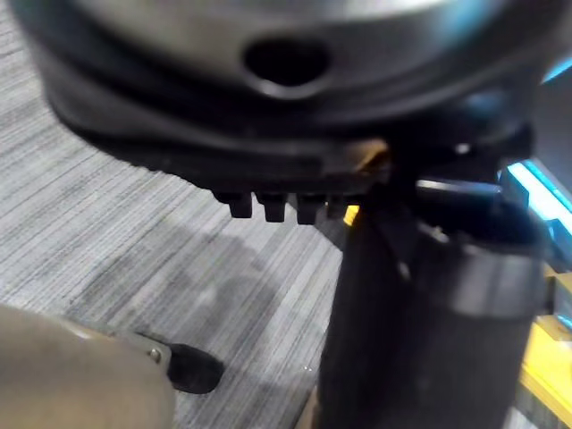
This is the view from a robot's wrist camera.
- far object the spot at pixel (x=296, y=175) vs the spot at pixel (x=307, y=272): The spot at pixel (x=307, y=272)
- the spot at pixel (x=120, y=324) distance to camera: 53.3 cm
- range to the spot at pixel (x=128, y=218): 58.6 cm
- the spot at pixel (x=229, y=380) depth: 58.1 cm
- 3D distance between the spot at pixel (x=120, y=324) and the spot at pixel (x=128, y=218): 22.2 cm
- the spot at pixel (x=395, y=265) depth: 4.8 cm
